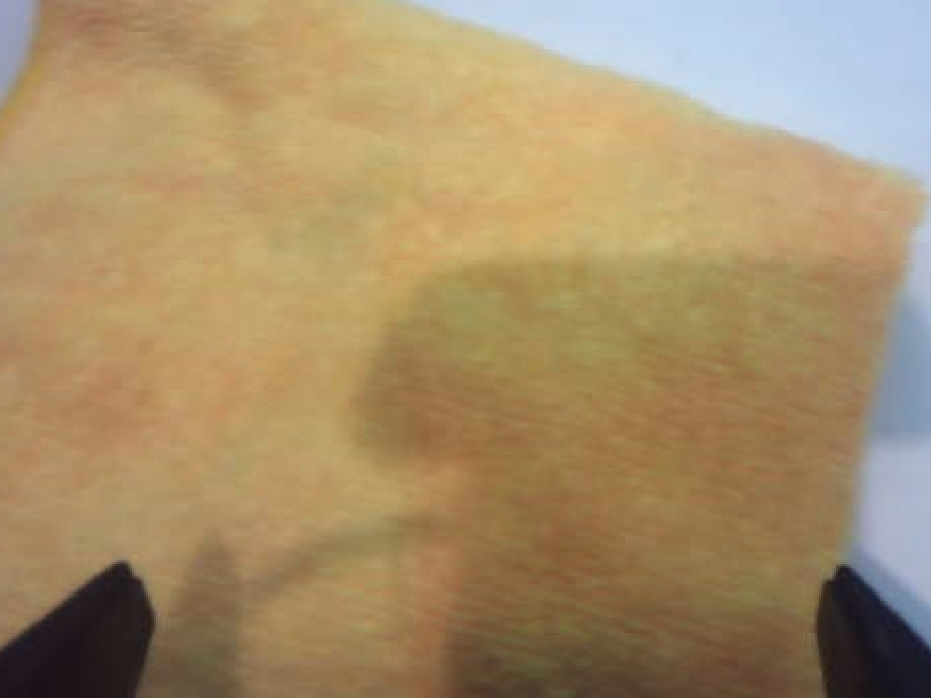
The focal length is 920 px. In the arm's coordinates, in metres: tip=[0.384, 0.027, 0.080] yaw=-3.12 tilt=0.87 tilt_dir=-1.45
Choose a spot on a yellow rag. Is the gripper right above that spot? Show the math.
Yellow rag: pixel (418, 345)
Going straight down, the gripper lands at: (522, 590)
Error right in the image ≈ -0.016 m
Error up in the image ≈ 0.031 m
Image right, in the arm's axes = (cos(yaw), sin(yaw)) = (cos(-3.12), sin(-3.12)) = (-1.000, -0.022)
Image up, in the arm's axes = (-sin(yaw), cos(yaw)) = (0.022, -1.000)
Move = error right × image right + error up × image up = -0.016 × (-1.000, -0.022) + 0.031 × (0.022, -1.000) = (0.017, -0.031) m
Goal = tip + move = (0.384, 0.027) + (0.017, -0.031) = (0.401, -0.004) m
Distance to move = √(0.017² + (-0.031)²) = 0.035 m
Lined up (within 0.02 m)? 0.035 ≥ 0.02, so no
